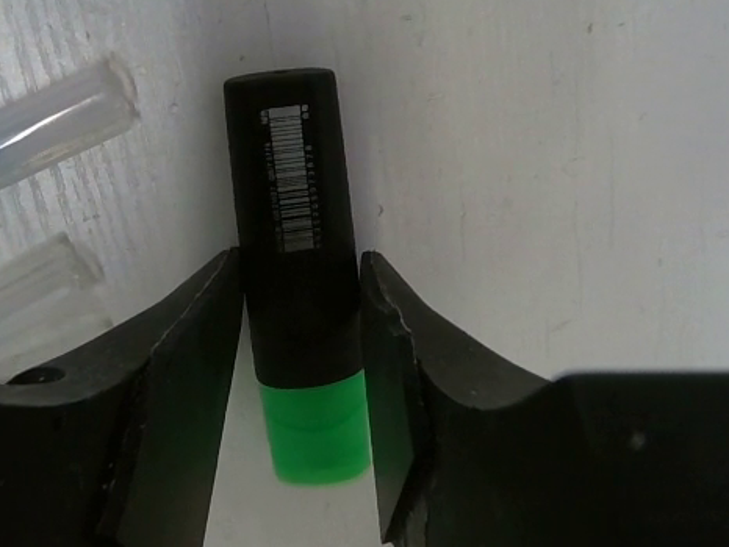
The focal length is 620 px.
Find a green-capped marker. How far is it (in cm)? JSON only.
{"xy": [285, 130], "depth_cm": 12.7}
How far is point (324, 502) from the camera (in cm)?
18.0
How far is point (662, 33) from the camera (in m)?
0.144
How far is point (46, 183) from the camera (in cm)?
13.5
